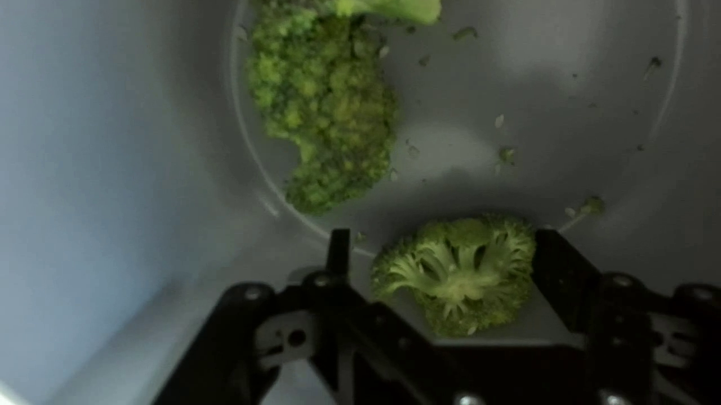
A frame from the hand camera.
The green broccoli floret located at <462, 275> measures 6.6 centimetres across.
Relative to the camera, the green broccoli floret located at <462, 275> sits at a depth of 16.5 centimetres.
